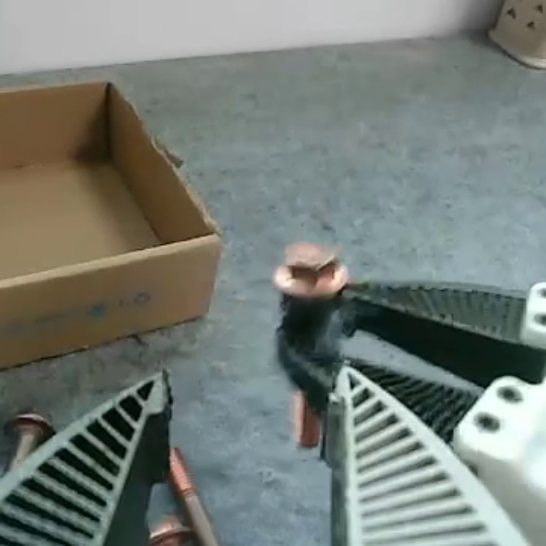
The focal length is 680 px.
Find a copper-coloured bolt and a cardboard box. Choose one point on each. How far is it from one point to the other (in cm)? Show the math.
Copper-coloured bolt: at (313, 273), depth ≈ 18.1 cm
Cardboard box: at (20, 228), depth ≈ 36.9 cm
Offset in the image plane ≈ 13.3 cm
Depth offset = 36.9 − 18.1 = 18.8 cm
Straight-line distance = √(offset in the image plane² + depth offset²) = √(13.3² + 18.8²) = 23.0 cm
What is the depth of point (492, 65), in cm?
56.9
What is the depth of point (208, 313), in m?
0.339
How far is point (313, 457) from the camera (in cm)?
28.7
